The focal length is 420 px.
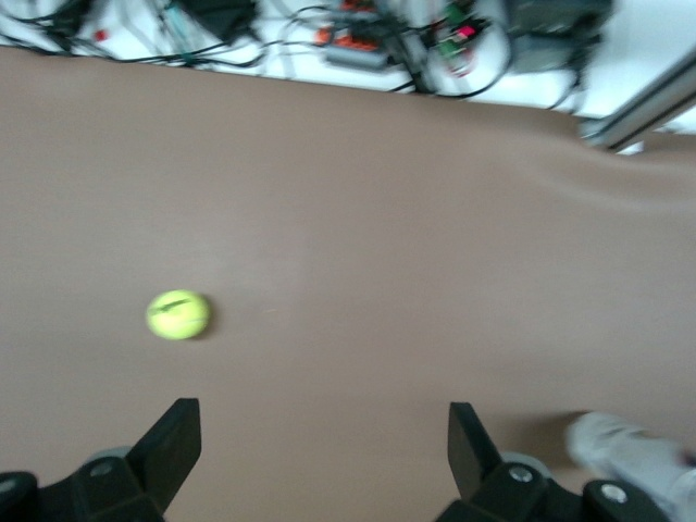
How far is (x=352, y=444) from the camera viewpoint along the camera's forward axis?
58.8 cm

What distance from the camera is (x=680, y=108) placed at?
17.88 inches

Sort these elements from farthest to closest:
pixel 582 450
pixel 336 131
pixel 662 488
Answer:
pixel 336 131
pixel 582 450
pixel 662 488

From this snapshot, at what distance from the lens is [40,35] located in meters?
0.652

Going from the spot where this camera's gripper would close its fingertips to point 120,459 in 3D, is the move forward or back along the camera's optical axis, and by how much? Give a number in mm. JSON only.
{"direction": "back", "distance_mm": 54}

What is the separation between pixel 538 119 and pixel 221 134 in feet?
1.568

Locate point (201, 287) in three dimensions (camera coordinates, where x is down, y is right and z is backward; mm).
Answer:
(32, -221, -620)

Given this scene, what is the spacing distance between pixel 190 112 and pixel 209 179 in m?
0.113

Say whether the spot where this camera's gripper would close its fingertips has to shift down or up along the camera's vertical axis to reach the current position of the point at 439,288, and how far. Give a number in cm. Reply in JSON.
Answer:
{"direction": "up", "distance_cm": 2.9}

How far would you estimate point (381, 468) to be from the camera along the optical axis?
22.95 inches

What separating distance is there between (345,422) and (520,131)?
19.45 inches

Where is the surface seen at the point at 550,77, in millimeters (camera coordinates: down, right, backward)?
(-275, 292, -612)

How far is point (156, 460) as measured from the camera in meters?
0.117

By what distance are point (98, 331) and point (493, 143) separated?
25.52 inches

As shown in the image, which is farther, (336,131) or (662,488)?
(336,131)

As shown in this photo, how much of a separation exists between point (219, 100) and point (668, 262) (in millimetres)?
703

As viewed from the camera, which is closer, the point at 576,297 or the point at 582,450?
the point at 582,450

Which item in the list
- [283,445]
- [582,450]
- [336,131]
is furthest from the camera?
[336,131]

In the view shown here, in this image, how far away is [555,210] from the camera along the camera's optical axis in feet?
1.991

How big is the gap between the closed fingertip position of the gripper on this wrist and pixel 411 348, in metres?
0.447

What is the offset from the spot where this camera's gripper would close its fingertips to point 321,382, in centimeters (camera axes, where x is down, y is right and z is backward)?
(10.3, -3.2, -43.4)

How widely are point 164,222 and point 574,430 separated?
2.134 ft

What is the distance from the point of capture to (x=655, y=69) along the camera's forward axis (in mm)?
602

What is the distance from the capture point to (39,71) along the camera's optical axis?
66.9 centimetres

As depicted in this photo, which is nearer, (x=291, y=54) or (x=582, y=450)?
(x=582, y=450)

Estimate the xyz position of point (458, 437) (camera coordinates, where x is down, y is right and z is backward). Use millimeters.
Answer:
(56, 35, -137)

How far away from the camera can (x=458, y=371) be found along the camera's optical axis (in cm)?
59.1
